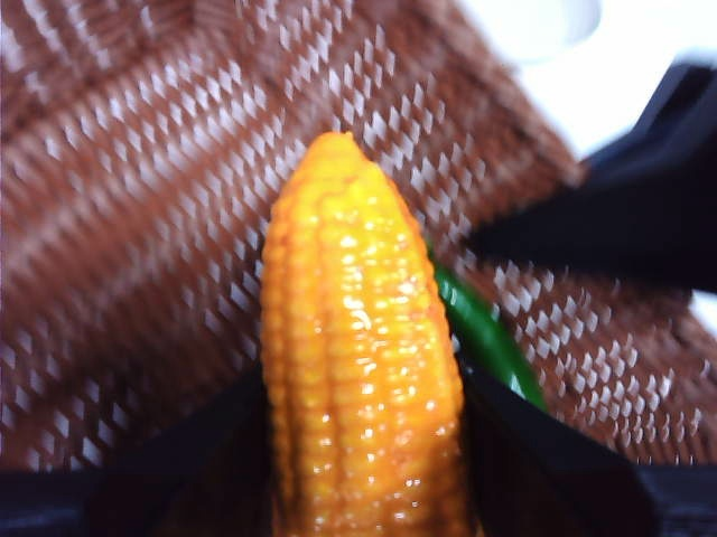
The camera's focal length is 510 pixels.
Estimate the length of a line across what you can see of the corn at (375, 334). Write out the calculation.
Actual size ≈ 4.0 cm
Opposite edges: (262, 341), (448, 331)
Size in the image = √((448 - 262)² + (341 - 331)²) = 186 px
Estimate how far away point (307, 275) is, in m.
0.103
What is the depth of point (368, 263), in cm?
10.4
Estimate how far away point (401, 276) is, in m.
0.106
